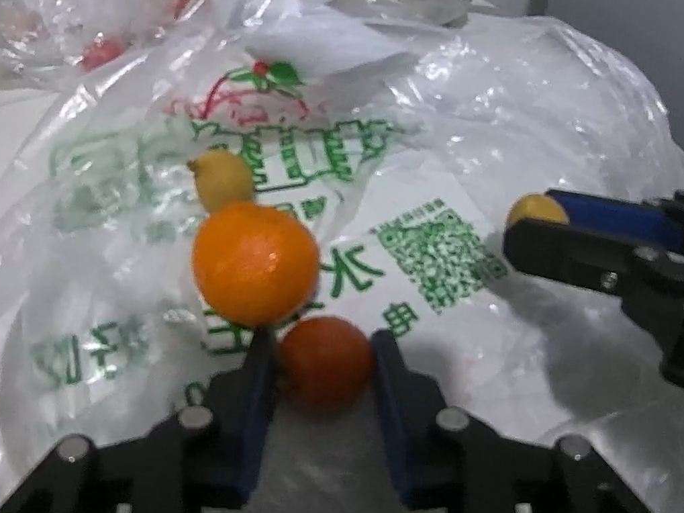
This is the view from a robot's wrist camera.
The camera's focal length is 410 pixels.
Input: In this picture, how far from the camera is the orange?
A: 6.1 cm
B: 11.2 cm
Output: B
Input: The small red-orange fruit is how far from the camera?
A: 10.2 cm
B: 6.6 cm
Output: A
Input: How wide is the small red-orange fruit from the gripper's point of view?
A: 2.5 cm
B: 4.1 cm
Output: A
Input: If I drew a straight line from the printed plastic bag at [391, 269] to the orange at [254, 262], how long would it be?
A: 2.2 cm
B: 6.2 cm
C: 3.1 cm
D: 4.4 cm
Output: B
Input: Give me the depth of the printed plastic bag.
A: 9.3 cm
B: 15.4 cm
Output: B
